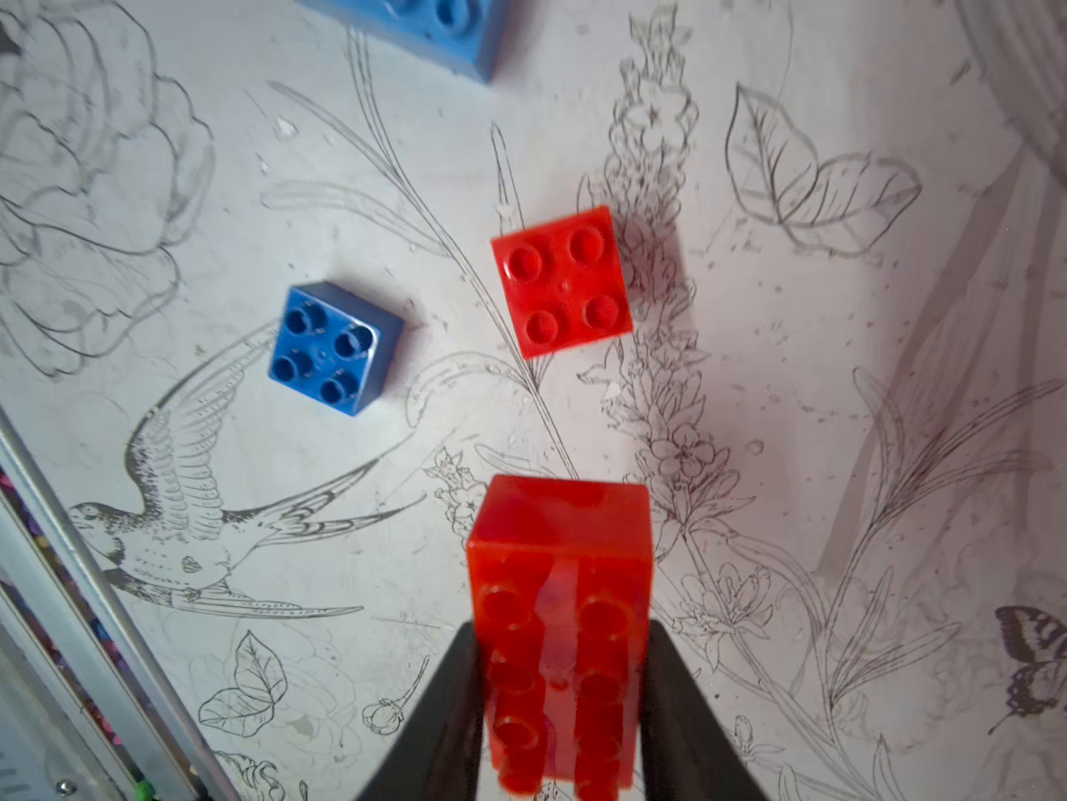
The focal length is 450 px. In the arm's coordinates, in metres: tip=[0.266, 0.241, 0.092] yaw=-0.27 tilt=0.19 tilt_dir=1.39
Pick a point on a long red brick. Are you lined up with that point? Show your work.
Long red brick: pixel (557, 548)
Spot straight below the gripper: (562, 650)
Offset right in the image ≈ -0.001 m
Offset up in the image ≈ 0.031 m
Image right, in the arm's axes = (cos(yaw), sin(yaw)) = (cos(-0.27), sin(-0.27)) = (0.964, -0.267)
Image up, in the arm's axes = (-sin(yaw), cos(yaw)) = (0.267, 0.964)
Move = offset right × image right + offset up × image up = -0.001 × (0.964, -0.267) + 0.031 × (0.267, 0.964) = (0.007, 0.030) m
New position = tip + move = (0.266, 0.241) + (0.007, 0.030) = (0.273, 0.271) m
Distance to move = √(0.007² + 0.030²) = 0.031 m
Lined up (within 0.02 m)? 0.031 ≥ 0.02, so no
